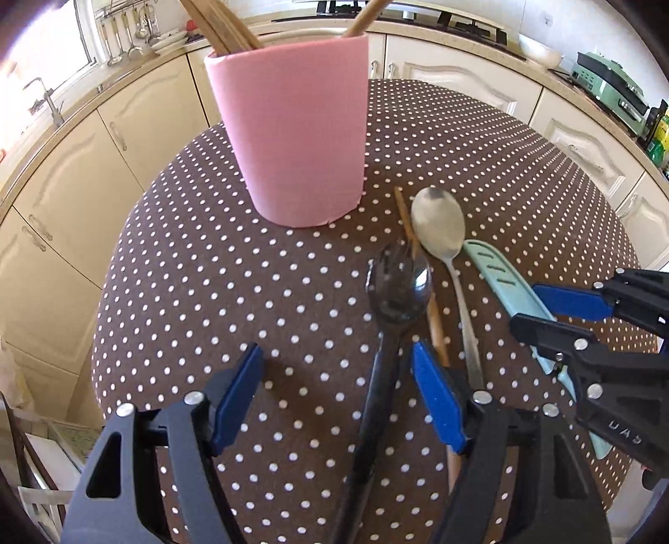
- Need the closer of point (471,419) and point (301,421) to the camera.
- Point (471,419).
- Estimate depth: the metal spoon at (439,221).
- 14.0 centimeters.
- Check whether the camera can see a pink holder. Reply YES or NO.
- YES.
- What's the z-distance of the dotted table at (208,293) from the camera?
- 13.6 centimeters.
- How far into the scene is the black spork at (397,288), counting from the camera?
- 12.3 centimeters.
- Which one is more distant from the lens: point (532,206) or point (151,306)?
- Point (532,206).
